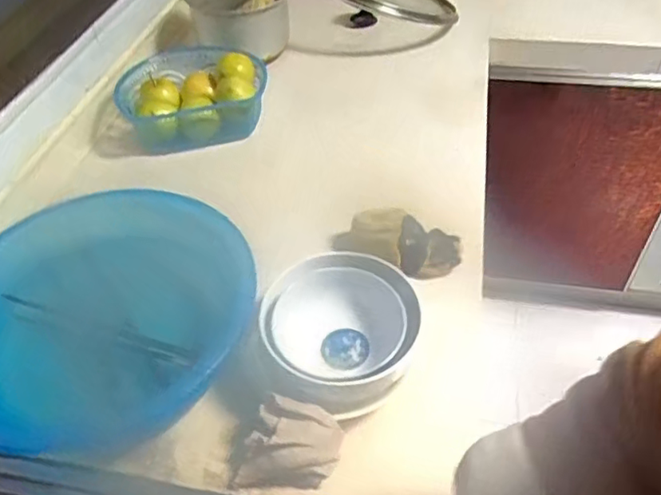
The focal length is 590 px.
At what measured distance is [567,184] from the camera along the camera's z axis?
128.9cm

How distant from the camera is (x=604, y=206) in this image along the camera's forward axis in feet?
4.30

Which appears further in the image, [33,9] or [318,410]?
[33,9]

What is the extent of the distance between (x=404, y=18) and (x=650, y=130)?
544mm

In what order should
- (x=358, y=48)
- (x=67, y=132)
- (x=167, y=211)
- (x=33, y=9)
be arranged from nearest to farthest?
(x=167, y=211) → (x=67, y=132) → (x=33, y=9) → (x=358, y=48)

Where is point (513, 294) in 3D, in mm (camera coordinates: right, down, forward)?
(509, 130, 1631)

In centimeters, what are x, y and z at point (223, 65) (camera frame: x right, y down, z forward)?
(-15.9, -27.1, 87.5)

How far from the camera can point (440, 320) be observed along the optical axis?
65.32 inches

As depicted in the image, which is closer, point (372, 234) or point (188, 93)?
point (372, 234)

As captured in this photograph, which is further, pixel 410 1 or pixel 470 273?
pixel 470 273

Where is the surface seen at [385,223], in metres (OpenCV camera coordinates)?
(0.061, -0.027, 0.658)

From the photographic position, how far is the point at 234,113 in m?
0.84

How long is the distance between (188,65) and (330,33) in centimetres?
28.9

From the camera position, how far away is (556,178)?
129.1cm

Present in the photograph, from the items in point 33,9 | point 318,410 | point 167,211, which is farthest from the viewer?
point 33,9

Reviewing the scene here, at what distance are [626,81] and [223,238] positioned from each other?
874mm

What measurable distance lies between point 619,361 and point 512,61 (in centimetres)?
88.5

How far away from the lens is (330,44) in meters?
1.11

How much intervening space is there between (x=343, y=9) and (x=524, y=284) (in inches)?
35.56

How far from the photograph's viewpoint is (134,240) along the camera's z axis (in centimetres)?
64.0

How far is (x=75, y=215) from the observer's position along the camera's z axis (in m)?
0.63

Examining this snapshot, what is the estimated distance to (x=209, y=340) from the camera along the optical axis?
585 millimetres

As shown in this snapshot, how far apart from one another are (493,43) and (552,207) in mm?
462
